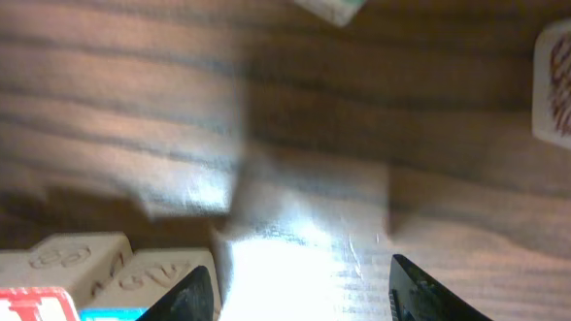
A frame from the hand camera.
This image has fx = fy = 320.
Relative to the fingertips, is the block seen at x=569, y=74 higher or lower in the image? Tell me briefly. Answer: In the image, the block seen at x=569, y=74 appears higher than the fingertips.
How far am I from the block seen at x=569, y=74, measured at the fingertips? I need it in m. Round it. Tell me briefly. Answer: 0.09 m away.
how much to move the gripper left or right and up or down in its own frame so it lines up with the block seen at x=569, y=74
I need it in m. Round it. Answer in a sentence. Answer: It's 0.07 m right and 0.06 m up in the gripper's frame.
